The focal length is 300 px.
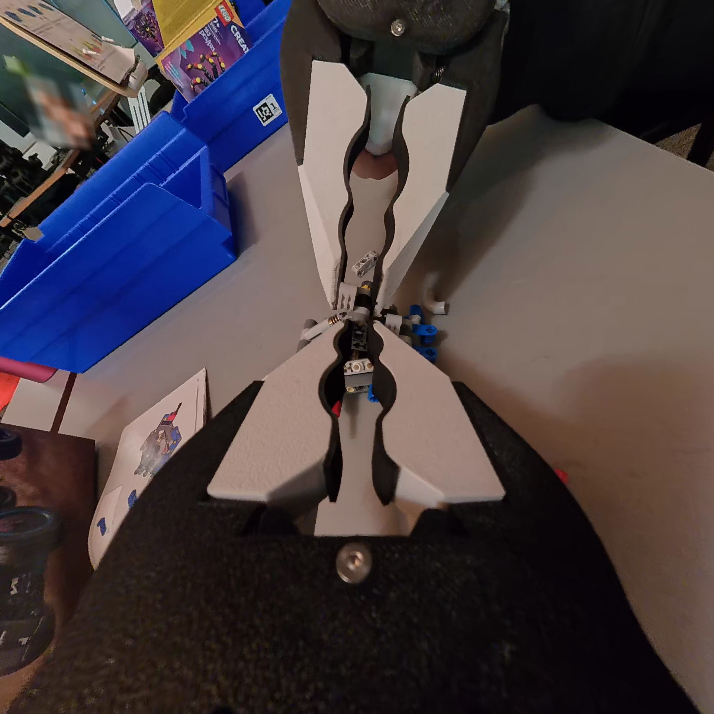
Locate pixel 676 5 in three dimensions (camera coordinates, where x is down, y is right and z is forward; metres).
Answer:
(-0.177, 0.161, 0.151)

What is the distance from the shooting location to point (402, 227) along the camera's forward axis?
0.136 m

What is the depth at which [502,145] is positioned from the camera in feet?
0.750

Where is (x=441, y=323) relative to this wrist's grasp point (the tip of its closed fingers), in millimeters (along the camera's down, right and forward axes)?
(-6, 53, 33)

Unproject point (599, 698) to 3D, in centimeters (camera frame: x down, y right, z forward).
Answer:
(4.3, 3.0, 3.8)

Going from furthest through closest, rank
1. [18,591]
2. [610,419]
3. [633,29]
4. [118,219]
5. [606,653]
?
[118,219]
[18,591]
[633,29]
[610,419]
[606,653]

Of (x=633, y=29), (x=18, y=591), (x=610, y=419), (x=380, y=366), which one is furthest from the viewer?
(x=18, y=591)

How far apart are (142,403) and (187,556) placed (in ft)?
0.988

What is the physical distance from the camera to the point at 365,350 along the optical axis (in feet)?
0.485

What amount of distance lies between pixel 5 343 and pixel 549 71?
527mm

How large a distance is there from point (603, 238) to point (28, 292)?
45.9 centimetres

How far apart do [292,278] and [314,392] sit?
206mm

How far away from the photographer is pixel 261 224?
34.7cm

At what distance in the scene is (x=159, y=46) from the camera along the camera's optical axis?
0.442 m

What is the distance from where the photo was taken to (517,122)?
0.233 metres

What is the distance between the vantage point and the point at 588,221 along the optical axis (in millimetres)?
172

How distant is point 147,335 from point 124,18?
0.444 metres

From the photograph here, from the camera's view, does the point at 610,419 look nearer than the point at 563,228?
Yes

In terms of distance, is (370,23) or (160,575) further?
(370,23)

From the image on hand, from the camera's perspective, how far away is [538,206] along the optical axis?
191 mm

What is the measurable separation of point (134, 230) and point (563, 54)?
1.114 ft

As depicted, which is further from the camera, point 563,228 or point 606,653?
point 563,228

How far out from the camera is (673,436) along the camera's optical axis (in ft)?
0.385

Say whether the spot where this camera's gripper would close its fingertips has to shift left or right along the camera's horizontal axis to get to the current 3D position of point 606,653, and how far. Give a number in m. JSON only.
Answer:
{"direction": "right", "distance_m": 0.034}

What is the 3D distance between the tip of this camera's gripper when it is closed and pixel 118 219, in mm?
254

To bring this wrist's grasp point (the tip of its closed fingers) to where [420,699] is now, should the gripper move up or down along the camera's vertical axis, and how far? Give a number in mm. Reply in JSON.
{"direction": "down", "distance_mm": 57}

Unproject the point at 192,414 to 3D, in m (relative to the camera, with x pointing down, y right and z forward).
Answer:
(0.047, -0.135, 0.244)
